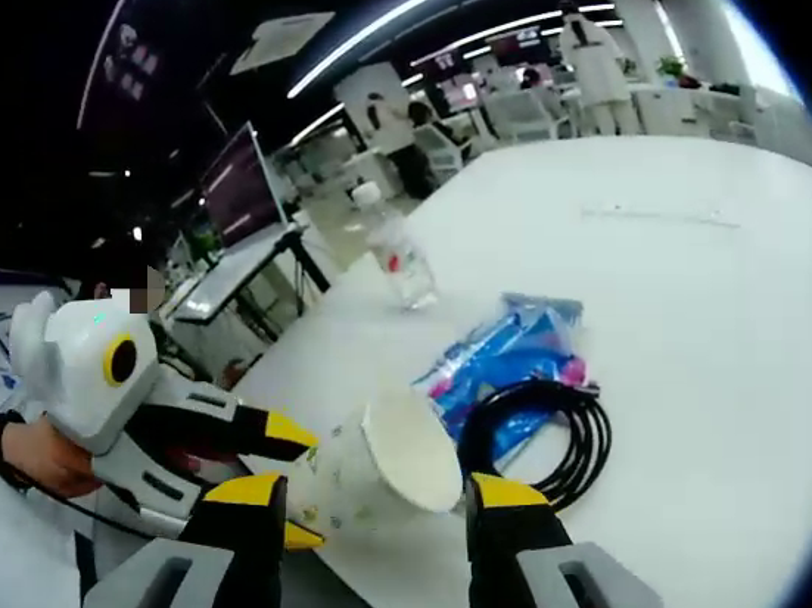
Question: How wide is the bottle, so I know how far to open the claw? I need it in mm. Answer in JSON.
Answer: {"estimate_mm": 48}

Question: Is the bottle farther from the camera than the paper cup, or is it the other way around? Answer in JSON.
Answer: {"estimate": "bottle"}

